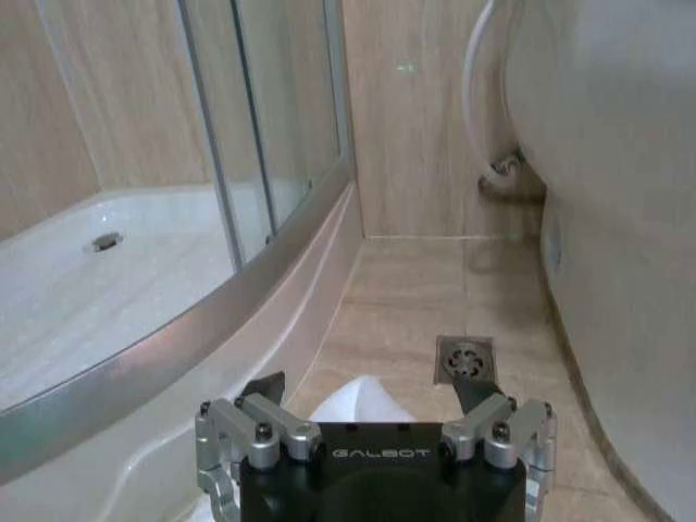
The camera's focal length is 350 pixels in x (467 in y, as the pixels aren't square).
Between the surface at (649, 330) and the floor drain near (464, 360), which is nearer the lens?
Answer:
The surface at (649, 330)
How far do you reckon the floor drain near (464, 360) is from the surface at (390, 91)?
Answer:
Approx. 19.0 inches
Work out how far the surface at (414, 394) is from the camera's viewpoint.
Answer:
Approx. 22.3 inches
